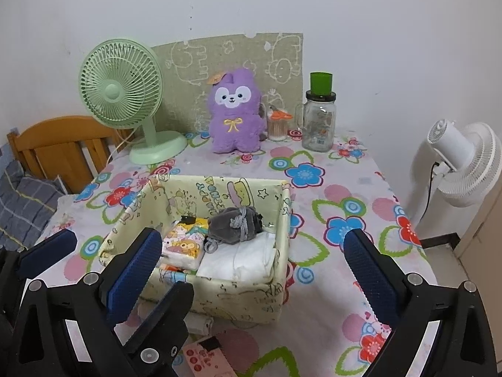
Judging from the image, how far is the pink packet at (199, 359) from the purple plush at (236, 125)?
18.2 inches
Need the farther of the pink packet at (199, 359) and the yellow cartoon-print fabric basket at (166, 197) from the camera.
the yellow cartoon-print fabric basket
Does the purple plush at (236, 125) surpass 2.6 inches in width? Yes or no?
yes
